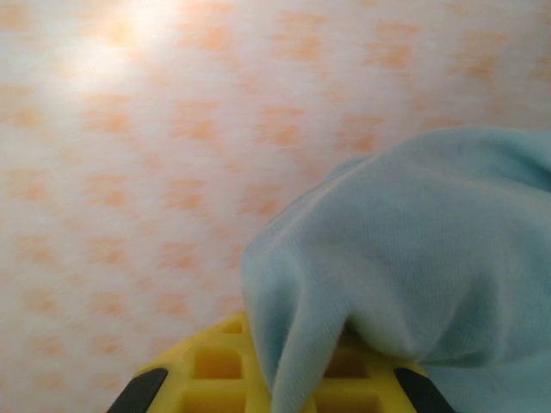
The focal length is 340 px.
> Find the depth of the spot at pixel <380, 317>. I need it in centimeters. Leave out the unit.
6.5
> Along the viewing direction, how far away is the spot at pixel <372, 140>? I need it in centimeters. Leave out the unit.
39.4
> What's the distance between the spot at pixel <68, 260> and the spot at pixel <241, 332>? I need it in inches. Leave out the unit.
18.8
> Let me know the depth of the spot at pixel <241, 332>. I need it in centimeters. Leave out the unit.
7.8
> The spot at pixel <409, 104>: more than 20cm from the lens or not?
yes
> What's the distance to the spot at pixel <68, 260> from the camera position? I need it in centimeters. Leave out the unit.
46.0
